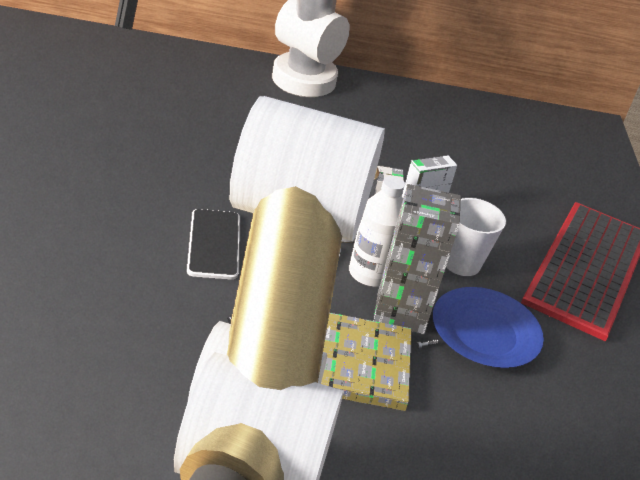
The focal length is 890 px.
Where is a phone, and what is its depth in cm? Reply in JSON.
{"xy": [214, 244], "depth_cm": 129.6}
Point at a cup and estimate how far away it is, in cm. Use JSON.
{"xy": [474, 242], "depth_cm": 129.0}
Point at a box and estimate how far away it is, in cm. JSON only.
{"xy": [417, 257], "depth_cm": 115.0}
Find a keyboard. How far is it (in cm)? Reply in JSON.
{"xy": [586, 271], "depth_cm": 137.6}
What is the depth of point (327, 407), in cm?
72.5
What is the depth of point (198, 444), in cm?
70.7
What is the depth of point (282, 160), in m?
0.772
